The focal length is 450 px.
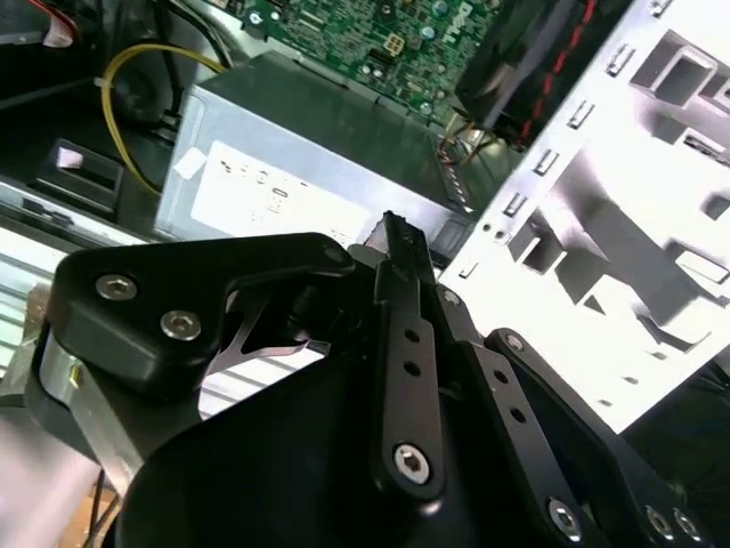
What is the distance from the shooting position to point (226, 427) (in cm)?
6.6

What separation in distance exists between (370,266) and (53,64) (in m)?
0.274

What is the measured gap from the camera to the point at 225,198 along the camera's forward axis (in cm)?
21.8

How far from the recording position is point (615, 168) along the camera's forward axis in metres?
0.355

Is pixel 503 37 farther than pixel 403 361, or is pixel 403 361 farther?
pixel 503 37

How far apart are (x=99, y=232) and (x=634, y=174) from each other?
14.78 inches

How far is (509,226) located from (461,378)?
0.122m

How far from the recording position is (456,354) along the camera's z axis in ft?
0.340

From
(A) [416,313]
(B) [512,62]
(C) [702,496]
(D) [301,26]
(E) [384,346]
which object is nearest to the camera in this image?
(E) [384,346]

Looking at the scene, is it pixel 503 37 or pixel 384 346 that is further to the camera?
pixel 503 37

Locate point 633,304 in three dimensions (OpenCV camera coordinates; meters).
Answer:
(0.255, 0.032, 0.423)

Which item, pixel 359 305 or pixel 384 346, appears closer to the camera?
pixel 384 346

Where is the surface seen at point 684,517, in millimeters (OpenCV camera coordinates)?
(60, 46, 83)

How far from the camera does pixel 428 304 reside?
4.94 inches

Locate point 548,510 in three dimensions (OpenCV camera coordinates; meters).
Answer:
(0.027, 0.035, 0.066)

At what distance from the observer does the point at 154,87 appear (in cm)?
33.8

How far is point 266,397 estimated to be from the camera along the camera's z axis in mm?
75

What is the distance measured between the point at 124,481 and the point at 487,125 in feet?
0.594

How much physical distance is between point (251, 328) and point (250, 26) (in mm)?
279

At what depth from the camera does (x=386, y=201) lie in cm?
21.6

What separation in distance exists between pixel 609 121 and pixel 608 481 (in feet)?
1.061

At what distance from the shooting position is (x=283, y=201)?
0.218 m

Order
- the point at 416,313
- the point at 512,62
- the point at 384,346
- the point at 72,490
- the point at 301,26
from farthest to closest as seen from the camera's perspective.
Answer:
the point at 72,490, the point at 301,26, the point at 512,62, the point at 416,313, the point at 384,346
